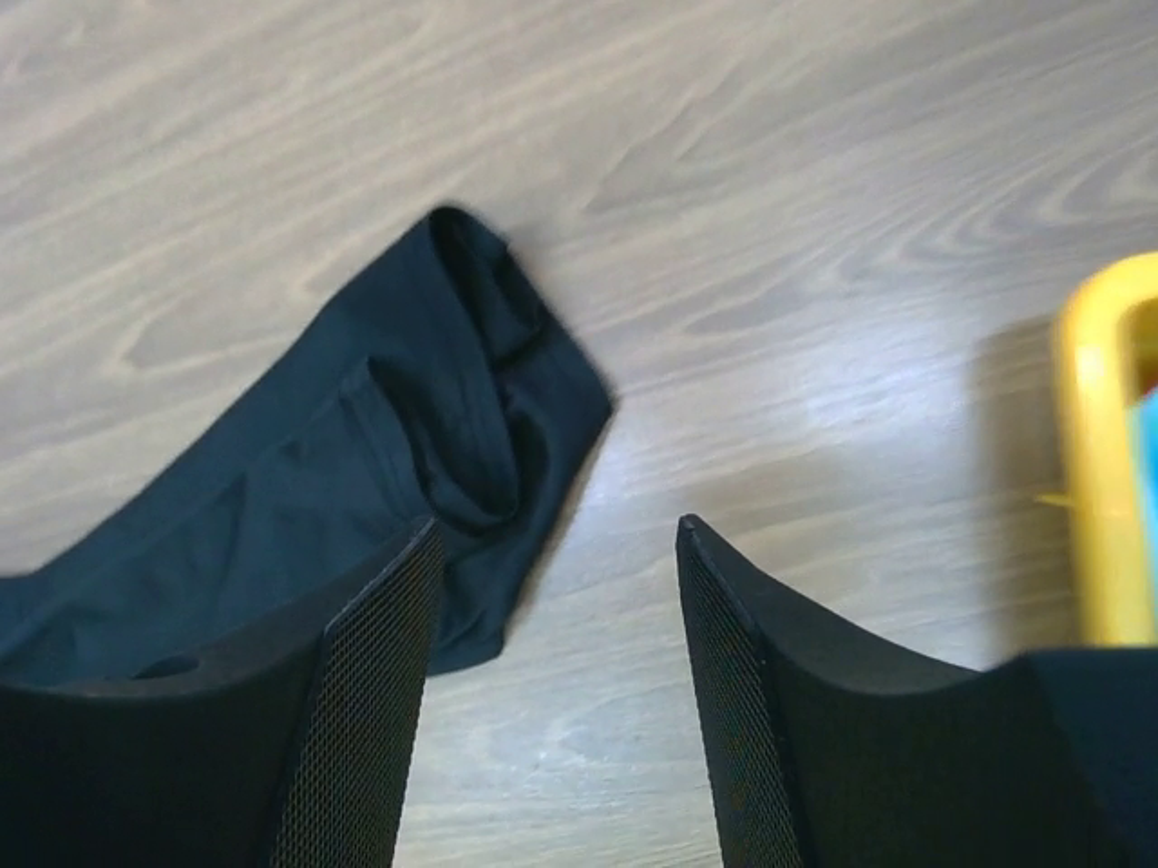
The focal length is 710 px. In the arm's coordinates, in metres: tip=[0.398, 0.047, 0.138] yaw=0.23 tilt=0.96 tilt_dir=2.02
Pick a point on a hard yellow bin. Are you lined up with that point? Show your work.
Hard yellow bin: pixel (1108, 326)
Where the gripper would land, going straight down: (668, 506)
Error right in the image ≈ 0.124 m
Error up in the image ≈ 0.048 m
Image right, in the arm's axes = (cos(yaw), sin(yaw)) = (cos(0.23), sin(0.23)) = (0.974, 0.228)
Image up, in the arm's axes = (-sin(yaw), cos(yaw)) = (-0.228, 0.974)
Move = error right * image right + error up * image up = 0.124 * (0.974, 0.228) + 0.048 * (-0.228, 0.974) = (0.110, 0.075) m
New position = tip + move = (0.398, 0.047) + (0.110, 0.075) = (0.508, 0.122) m
Length of the move = sqrt(0.110^2 + 0.075^2) = 0.133 m
Lined up (within 0.02 m)? 0.133 >= 0.02, so no
